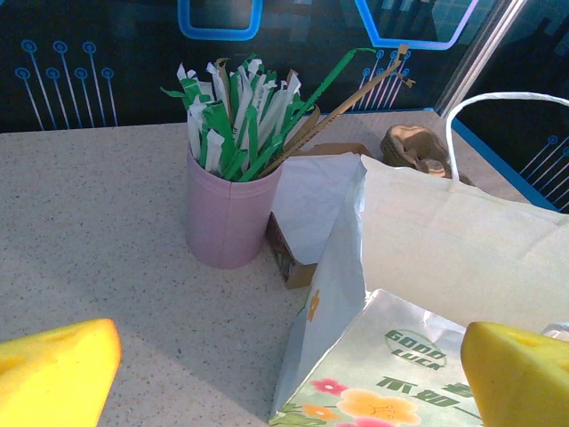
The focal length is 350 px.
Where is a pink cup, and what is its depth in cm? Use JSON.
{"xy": [228, 213], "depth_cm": 36.8}
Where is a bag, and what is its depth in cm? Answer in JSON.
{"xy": [428, 255], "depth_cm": 28.3}
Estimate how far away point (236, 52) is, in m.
0.597
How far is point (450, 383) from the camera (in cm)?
18.1
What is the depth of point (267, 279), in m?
0.452
